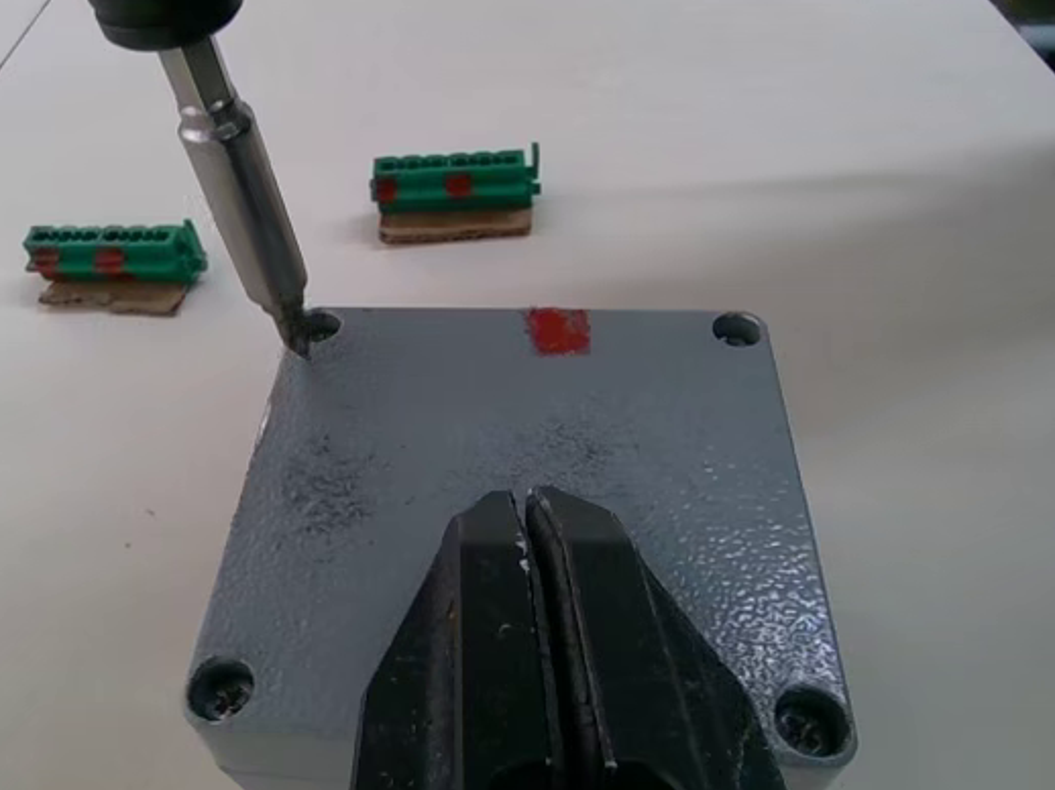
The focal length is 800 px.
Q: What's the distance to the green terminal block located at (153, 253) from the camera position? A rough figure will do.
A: 0.20 m.
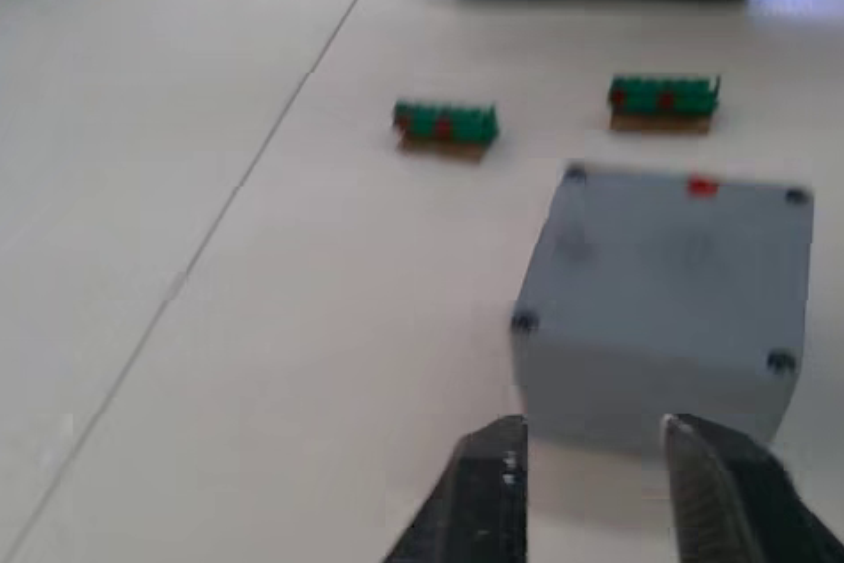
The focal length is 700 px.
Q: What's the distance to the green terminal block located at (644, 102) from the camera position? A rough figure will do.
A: 0.29 m.
